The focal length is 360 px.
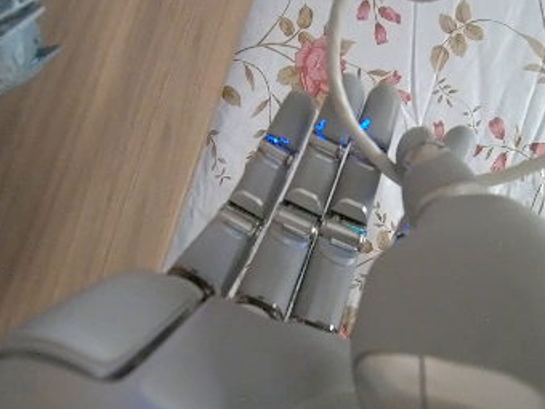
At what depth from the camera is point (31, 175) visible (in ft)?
0.697

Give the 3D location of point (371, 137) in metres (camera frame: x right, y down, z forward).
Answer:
(0.035, -0.022, 0.124)

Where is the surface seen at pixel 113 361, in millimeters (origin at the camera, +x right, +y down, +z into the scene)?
(-26, 24, 62)

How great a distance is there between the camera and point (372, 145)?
0.122 meters

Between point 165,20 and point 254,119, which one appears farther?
point 254,119

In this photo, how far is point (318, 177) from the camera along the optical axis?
12.1cm

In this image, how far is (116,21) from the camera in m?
0.234

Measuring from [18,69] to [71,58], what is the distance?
0.176 ft

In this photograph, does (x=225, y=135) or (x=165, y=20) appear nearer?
(x=165, y=20)

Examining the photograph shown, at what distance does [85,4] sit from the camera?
0.211 metres

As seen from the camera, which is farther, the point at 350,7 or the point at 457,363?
the point at 350,7

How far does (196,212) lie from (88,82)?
0.222 metres

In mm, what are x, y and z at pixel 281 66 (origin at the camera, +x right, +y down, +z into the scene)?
(14, -140, 417)

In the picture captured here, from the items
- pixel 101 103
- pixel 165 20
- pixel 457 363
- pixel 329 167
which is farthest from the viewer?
pixel 165 20

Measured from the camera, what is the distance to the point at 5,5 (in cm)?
15.6

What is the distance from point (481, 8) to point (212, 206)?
1.184 ft

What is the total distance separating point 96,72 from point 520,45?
40.5cm

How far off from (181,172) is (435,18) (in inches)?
12.23

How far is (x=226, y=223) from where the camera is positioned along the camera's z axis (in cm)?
11.2

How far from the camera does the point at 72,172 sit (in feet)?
0.790

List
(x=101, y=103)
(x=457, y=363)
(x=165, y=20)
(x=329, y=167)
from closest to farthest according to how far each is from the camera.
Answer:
(x=457, y=363)
(x=329, y=167)
(x=101, y=103)
(x=165, y=20)

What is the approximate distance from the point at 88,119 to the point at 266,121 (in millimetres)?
216

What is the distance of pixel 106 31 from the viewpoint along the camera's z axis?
23.0cm
